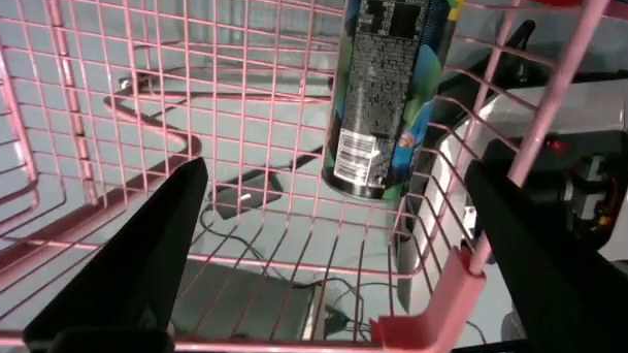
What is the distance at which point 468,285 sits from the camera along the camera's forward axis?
190 mm

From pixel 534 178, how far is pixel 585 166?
0.495 feet

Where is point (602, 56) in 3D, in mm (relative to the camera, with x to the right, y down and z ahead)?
(595, -248, 698)

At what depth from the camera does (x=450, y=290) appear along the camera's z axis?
20.3 centimetres

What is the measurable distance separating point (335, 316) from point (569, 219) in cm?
78.3

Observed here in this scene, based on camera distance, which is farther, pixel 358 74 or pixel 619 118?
pixel 619 118

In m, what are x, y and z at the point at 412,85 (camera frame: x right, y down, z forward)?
(0.059, -0.054, 0.202)

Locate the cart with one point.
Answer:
[87, 128]

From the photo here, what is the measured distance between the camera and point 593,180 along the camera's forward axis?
0.76 metres

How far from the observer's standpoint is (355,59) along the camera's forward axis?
0.20m

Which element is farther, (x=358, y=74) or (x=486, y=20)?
(x=486, y=20)

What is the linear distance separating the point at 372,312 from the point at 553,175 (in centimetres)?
75.5

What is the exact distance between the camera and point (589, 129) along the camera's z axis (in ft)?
2.11

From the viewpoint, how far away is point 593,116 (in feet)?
2.07

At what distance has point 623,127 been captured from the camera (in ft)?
2.10

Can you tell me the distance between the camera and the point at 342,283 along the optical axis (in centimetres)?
114.3

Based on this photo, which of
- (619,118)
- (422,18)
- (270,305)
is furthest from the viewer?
(270,305)

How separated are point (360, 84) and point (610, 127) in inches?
27.26
